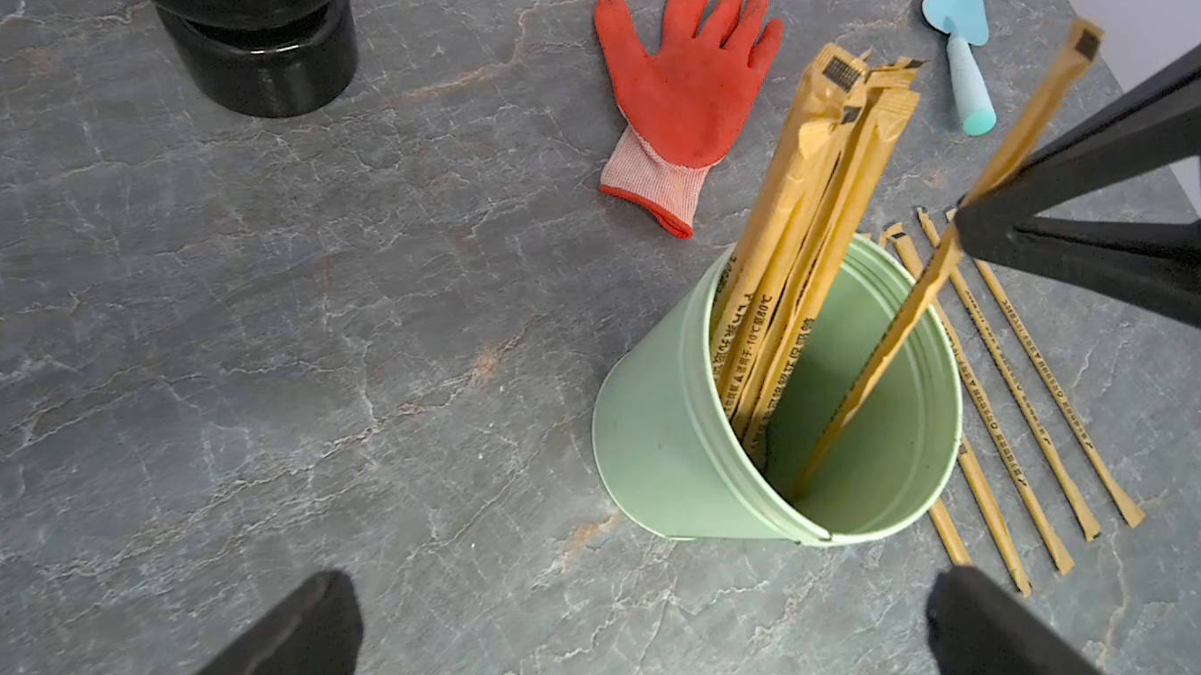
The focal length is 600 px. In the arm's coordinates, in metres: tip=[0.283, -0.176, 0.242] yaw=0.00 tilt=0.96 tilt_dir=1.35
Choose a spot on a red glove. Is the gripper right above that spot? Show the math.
Red glove: at (686, 75)
Spot straight below the gripper: (492, 585)
Error right in the picture: about 0.105 m
Error up in the picture: about 0.310 m
Picture right, in the arm's axes = (cos(yaw), sin(yaw)) = (cos(0.00), sin(0.00)) = (1.000, 0.000)
Picture up, in the arm's axes = (-sin(yaw), cos(yaw)) = (0.000, 1.000)
Move = error right * picture right + error up * picture up = 0.105 * (1.000, 0.000) + 0.310 * (0.000, 1.000) = (0.105, 0.310) m
Goal = tip + move = (0.283, -0.176) + (0.105, 0.310) = (0.388, 0.134) m
Distance to move = sqrt(0.105^2 + 0.310^2) = 0.327 m
Lined up (within 0.02 m)? 0.327 >= 0.02, so no
